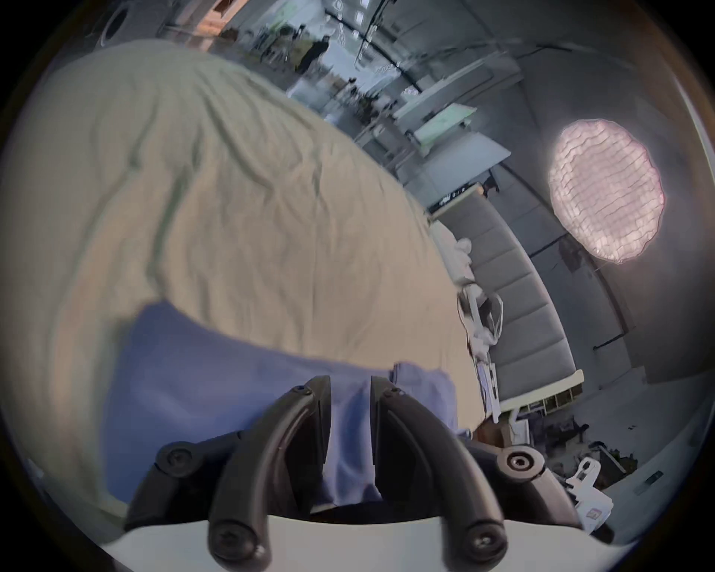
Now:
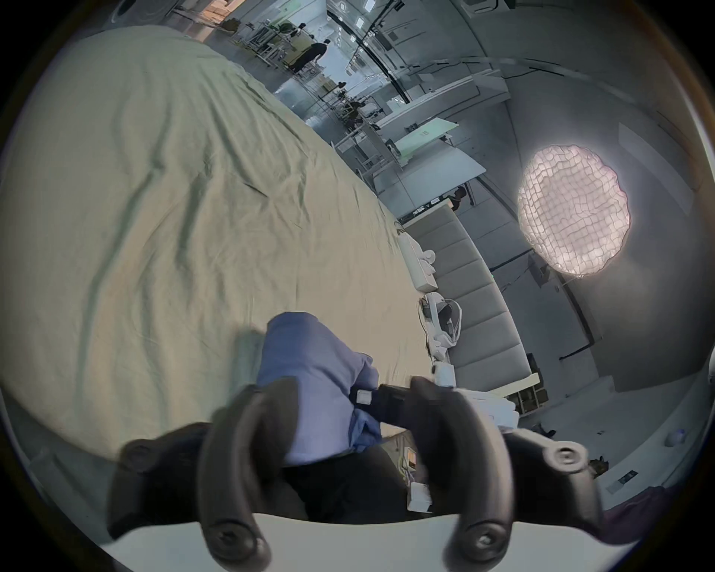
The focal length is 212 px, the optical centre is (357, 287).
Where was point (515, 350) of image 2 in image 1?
[560, 345]
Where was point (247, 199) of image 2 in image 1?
[246, 191]
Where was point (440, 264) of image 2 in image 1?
[476, 255]
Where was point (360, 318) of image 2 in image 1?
[396, 324]
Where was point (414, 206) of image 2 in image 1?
[440, 195]
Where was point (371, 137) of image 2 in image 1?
[389, 129]
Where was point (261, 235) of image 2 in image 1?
[265, 231]
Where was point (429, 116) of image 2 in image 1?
[445, 103]
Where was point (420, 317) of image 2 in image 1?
[460, 313]
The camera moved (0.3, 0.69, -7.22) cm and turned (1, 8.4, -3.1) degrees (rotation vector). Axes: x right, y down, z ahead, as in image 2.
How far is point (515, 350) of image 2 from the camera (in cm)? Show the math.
Same point in image 1: (560, 345)
Lens distortion: too large to triangulate
Estimated depth ~ 73.4 cm
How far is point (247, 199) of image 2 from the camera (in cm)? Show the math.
Same point in image 1: (246, 191)
Lens distortion: too large to triangulate
Estimated depth ~ 27.9 cm
